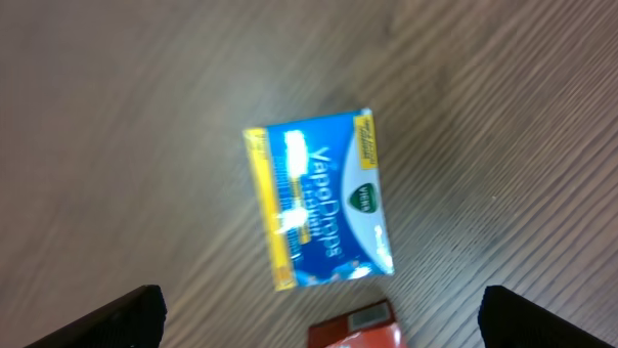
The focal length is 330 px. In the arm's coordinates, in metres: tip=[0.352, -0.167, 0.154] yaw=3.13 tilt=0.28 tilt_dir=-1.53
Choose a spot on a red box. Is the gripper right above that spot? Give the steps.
Red box: at (355, 341)
Going straight down, the gripper lands at: (321, 206)
Gap right in the image ≈ 0.025 m
Gap up in the image ≈ -0.099 m
Image right, in the arm's axes = (cos(yaw), sin(yaw)) = (cos(3.13), sin(3.13)) = (-1.000, 0.012)
Image up, in the arm's axes = (-sin(yaw), cos(yaw)) = (-0.012, -1.000)
Move = gap right · image right + gap up · image up = 0.025 · (-1.000, 0.012) + (-0.099) · (-0.012, -1.000) = (-0.024, 0.099) m
New position = tip + move = (0.352, -0.167) + (-0.024, 0.099) = (0.328, -0.068) m
Length of the move = √((-0.024)² + 0.099²) = 0.102 m
Lined up (within 0.02 m)? 0.102 ≥ 0.02, so no
